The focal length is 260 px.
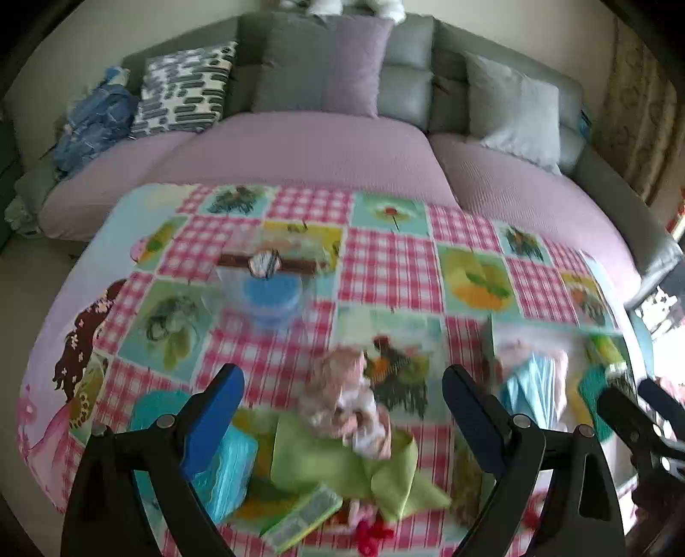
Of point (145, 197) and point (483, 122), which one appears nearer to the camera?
point (145, 197)

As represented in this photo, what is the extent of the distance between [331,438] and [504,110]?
3.175 ft

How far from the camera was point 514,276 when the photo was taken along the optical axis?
326 millimetres

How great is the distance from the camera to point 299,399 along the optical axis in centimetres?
22.1

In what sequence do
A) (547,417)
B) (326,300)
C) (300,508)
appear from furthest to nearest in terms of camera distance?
1. (326,300)
2. (547,417)
3. (300,508)

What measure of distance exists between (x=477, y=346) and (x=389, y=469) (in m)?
0.16

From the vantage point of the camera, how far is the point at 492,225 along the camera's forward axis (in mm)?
392

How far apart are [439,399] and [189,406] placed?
0.716 ft

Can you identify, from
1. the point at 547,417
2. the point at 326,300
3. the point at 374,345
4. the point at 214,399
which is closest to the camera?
the point at 214,399

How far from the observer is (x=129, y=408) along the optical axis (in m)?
0.19

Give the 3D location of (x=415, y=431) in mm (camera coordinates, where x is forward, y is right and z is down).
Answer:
(206, 66, 122)

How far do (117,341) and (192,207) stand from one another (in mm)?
248

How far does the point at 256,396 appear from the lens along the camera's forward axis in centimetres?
21.8

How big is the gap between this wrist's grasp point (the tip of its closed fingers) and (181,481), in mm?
96

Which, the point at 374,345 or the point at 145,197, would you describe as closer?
the point at 374,345

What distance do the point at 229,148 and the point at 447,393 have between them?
26.03 inches

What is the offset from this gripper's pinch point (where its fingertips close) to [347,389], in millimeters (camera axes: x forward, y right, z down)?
(60, 5, 37)

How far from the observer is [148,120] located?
60.1 cm

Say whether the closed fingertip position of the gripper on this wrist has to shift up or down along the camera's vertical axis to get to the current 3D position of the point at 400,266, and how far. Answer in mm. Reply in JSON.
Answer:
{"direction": "up", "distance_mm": 70}

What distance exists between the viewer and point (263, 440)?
19.5cm

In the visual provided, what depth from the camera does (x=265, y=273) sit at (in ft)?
0.72

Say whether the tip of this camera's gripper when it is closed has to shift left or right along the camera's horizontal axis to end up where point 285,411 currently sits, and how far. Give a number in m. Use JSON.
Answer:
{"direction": "left", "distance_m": 0.049}

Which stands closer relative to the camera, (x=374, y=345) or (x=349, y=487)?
(x=349, y=487)

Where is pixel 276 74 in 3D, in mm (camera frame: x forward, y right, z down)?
(588, -202, -687)

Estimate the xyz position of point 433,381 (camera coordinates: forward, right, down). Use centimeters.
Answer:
(23.5, 8.9, 8.5)

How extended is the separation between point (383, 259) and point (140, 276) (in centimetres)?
33.2

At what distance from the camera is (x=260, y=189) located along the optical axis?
1.318ft
